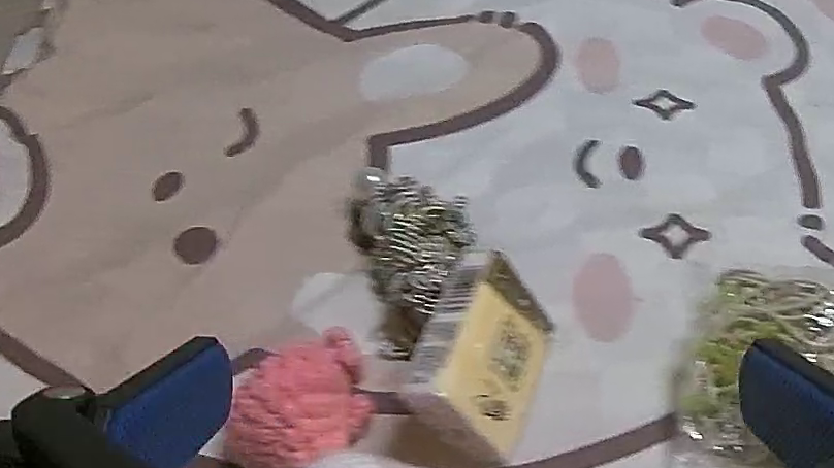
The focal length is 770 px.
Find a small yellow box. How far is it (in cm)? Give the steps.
Location: (484, 341)
Edges: (451, 443), (508, 262)
Size in the image = √((508 - 451)² + (443 - 262)²) = 190 px
True size ≈ 7.9 cm
Depth = focal length · true size / size in the image = 770 · 7.9 / 190 = 32.0 cm
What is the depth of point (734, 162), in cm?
42.7
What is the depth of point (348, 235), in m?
0.39
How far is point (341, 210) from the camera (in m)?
0.40
